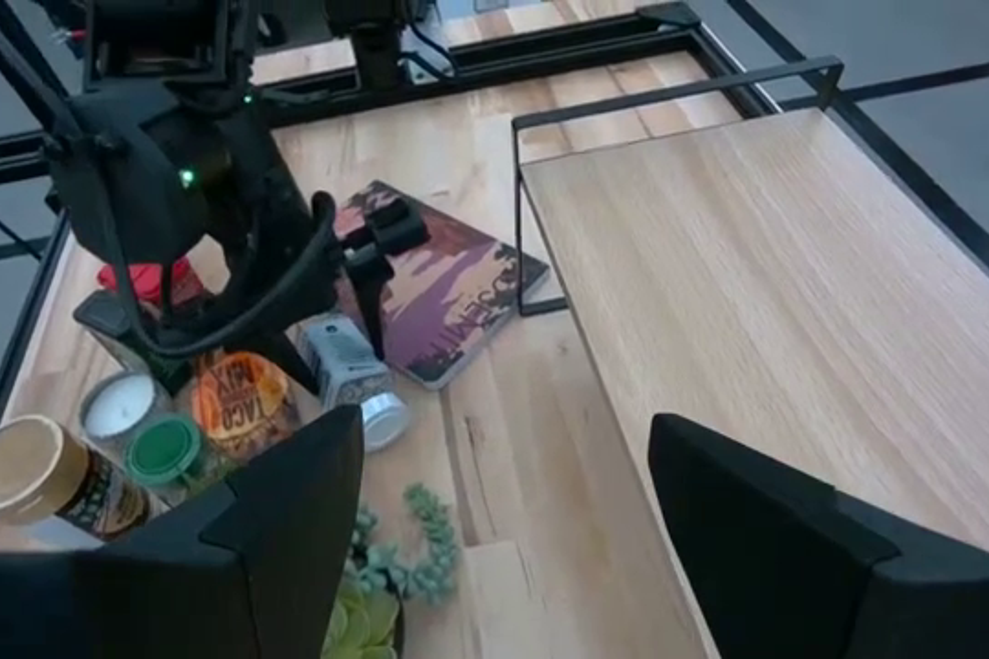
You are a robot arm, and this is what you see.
- the seasoning jar located at (35, 482) vert. offset from the gripper's centerline, wrist cam: Down: 0.134 m.
- left/right shift for the maroon book located at (449, 299): Left: 0.016 m.
- TCP lateral offset to the seasoning jar located at (35, 482): Left: 0.240 m.
- the maroon book located at (449, 299) offset from the gripper tips along pointing direction: 0.383 m.
- the seasoning jar located at (35, 482) depth value: 0.320 m.
